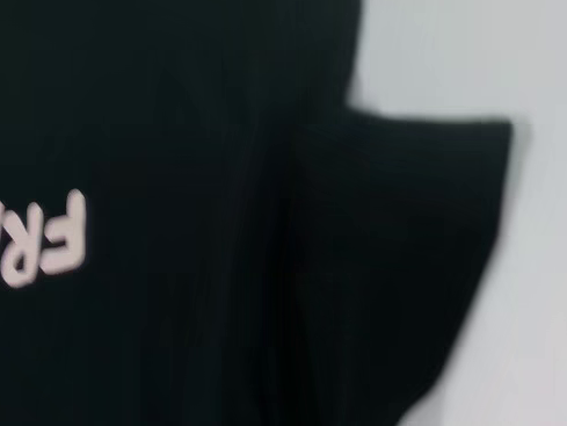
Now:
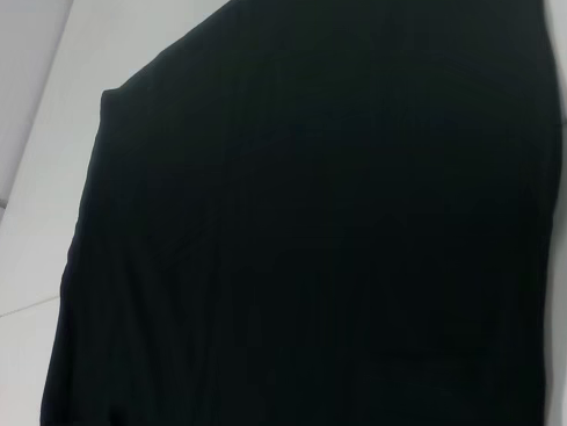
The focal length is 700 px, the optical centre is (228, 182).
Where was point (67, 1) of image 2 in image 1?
out of view
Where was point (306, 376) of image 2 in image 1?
[94, 128]
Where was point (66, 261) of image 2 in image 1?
out of view
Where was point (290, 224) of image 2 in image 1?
out of view
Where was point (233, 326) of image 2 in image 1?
[23, 86]
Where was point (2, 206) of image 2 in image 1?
out of view
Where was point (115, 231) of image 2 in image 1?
out of view
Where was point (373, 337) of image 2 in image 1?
[159, 87]
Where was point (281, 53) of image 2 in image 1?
out of view
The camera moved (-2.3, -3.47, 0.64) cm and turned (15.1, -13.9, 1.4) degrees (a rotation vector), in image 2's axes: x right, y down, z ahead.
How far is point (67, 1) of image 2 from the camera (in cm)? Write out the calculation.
In image 1: out of view, so can't triangulate
Estimated depth ~ 110.8 cm
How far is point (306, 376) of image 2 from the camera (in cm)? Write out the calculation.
In image 1: (94, 128)
Lens distortion: small
Without the rotation = (94, 128) rotated by (-15.1, 13.9, -1.4) degrees = (267, 316)
Disparity in y = 316 - 376 = -60 px
Pixels from centre = 316 - 182 = 134 px
Depth = (focal length * move down - pixels from centre * move ahead) / disparity = (700 * (-3.47) - 134 * 0.64) / (-60) = (-2429 - 85.76) / (-60) = -2514.76 / (-60) = 41.9 cm
